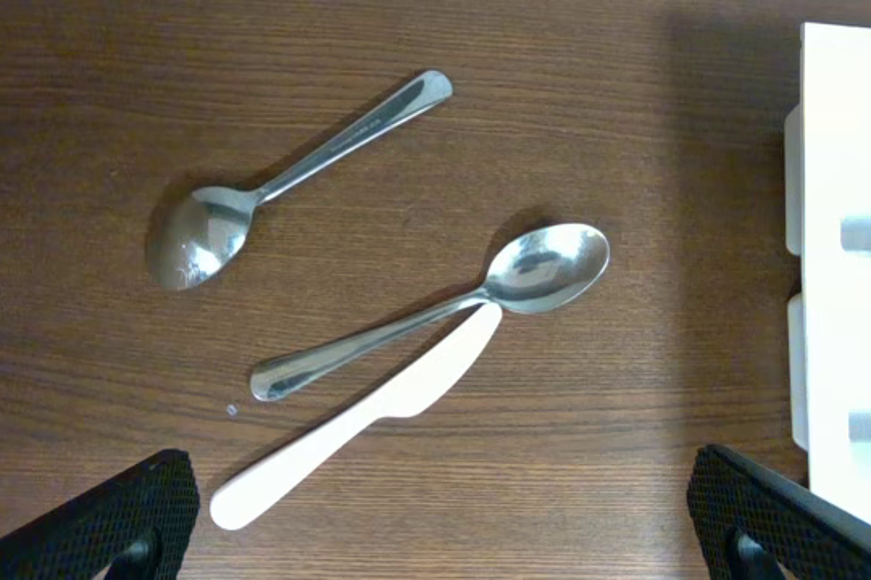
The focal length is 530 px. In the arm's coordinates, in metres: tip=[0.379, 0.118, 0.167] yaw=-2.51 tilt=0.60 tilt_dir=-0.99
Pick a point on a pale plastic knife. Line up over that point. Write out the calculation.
Pale plastic knife: at (400, 400)
Going straight down, the gripper lands at: (433, 404)
Gap right in the image ≈ -0.017 m
Gap up in the image ≈ 0.002 m
Image right, in the arm's axes = (cos(yaw), sin(yaw)) = (cos(-2.51), sin(-2.51)) = (-0.807, -0.590)
Image up, in the arm's axes = (-sin(yaw), cos(yaw)) = (0.590, -0.807)
Move = gap right × image right + gap up × image up = -0.017 × (-0.807, -0.590) + 0.002 × (0.590, -0.807) = (0.015, 0.008) m
Target = tip + move = (0.379, 0.118) + (0.015, 0.008) = (0.394, 0.126) m
Distance to move = √(0.015² + 0.008²) = 0.017 m
Lined up already (within 0.02 m)? 0.017 < 0.02, so yes
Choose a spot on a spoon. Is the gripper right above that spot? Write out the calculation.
Spoon: at (547, 266)
Going straight down, the gripper lands at: (433, 404)
Gap right in the image ≈ 0.059 m
Gap up in the image ≈ 0.072 m
Image right, in the arm's axes = (cos(yaw), sin(yaw)) = (cos(-2.51), sin(-2.51)) = (-0.807, -0.590)
Image up, in the arm's axes = (-sin(yaw), cos(yaw)) = (0.590, -0.807)
Move = gap right × image right + gap up × image up = 0.059 × (-0.807, -0.590) + 0.072 × (0.590, -0.807) = (-0.005, -0.093) m
Target = tip + move = (0.379, 0.118) + (-0.005, -0.093) = (0.374, 0.025) m
Distance to move = √((-0.005)² + (-0.093)²) = 0.093 m
Lined up (within 0.02 m)? 0.093 ≥ 0.02, so no
